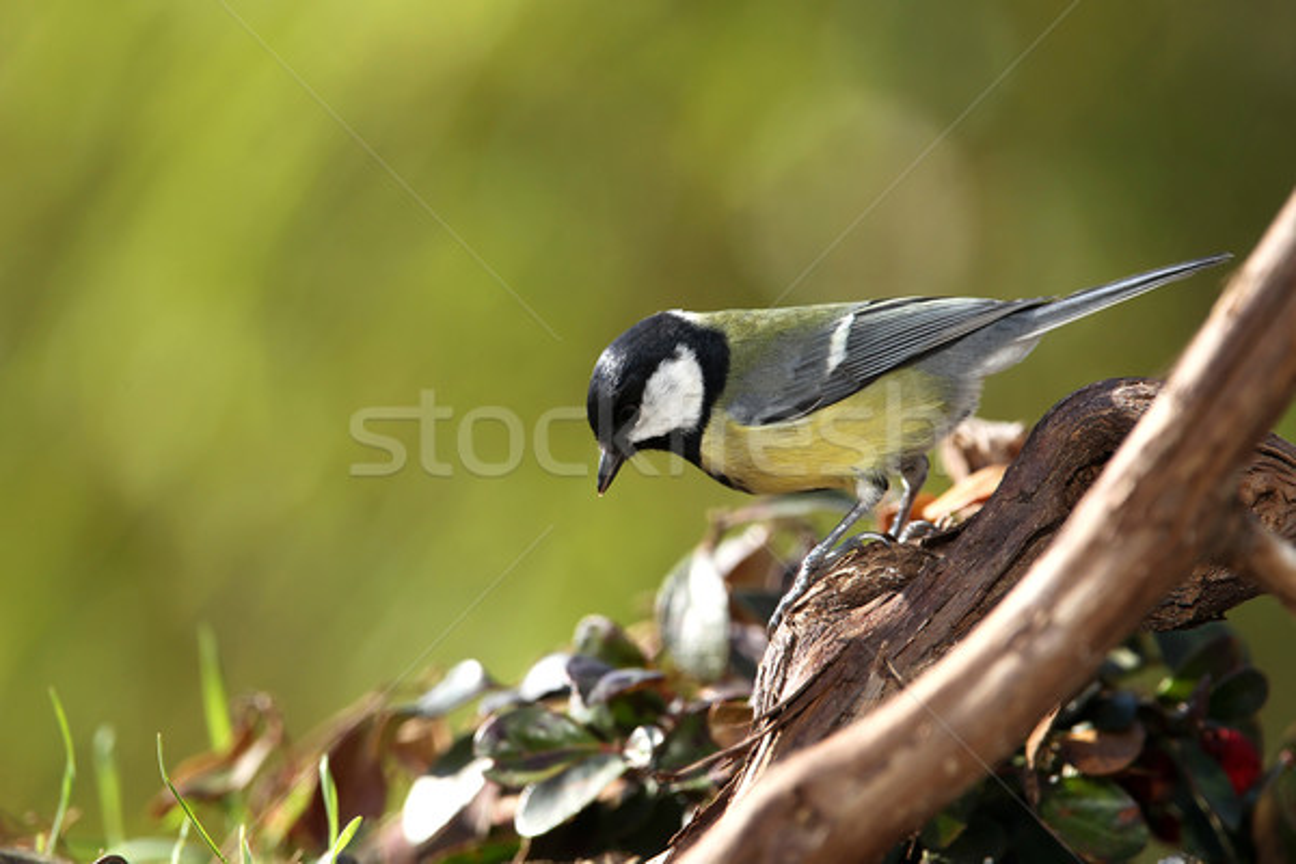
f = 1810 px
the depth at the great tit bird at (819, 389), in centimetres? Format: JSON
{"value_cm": 35.9}
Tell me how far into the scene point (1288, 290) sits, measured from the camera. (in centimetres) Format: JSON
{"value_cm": 21.8}
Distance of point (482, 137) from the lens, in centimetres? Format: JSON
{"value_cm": 43.1}
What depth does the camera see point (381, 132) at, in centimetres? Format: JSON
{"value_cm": 42.6}
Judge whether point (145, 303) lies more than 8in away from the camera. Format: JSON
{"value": true}
